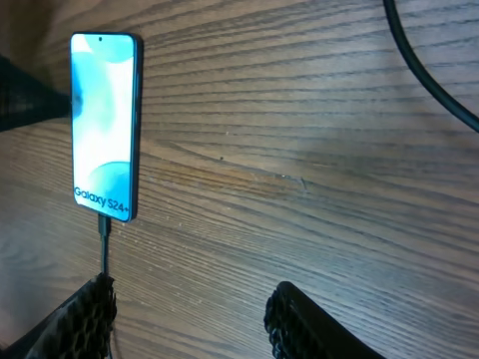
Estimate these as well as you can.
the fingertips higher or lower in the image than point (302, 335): Higher
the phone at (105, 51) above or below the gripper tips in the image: Above
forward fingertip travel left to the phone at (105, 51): 206 mm
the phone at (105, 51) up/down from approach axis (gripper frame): Up by 56 mm
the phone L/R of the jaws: Left
